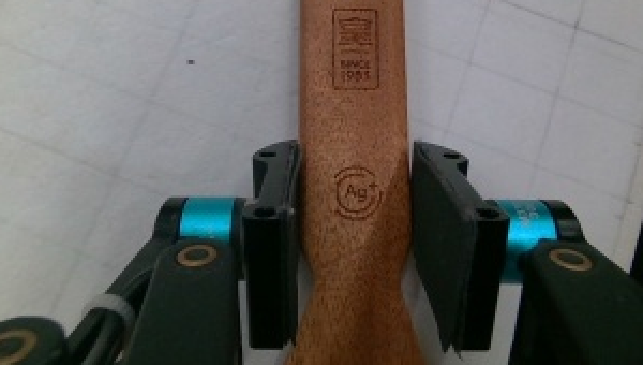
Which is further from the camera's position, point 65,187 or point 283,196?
point 65,187

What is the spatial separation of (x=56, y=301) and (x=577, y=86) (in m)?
0.14

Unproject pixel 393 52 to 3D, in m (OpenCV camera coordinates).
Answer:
(0.015, -0.027, 0.096)

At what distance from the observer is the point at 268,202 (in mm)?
73

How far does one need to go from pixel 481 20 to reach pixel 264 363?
99 millimetres

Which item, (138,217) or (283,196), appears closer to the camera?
(283,196)

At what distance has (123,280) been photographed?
7.1 centimetres

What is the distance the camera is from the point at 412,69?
118 millimetres

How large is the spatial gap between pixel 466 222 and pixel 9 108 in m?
0.11

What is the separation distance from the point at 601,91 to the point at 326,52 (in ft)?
0.24

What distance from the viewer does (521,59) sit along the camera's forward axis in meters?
0.12

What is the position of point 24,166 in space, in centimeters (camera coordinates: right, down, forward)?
(-7.3, -0.4, 11.2)

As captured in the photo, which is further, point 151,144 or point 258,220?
point 151,144

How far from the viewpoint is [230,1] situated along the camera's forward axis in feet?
0.39

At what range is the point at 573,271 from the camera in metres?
0.07

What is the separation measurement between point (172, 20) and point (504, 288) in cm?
10.2

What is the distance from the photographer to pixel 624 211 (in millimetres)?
115

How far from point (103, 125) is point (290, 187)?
0.203 feet

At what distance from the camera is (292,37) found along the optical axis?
119mm

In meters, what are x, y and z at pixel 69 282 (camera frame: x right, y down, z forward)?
(-0.059, 0.023, 0.109)

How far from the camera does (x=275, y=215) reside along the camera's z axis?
7.0 centimetres
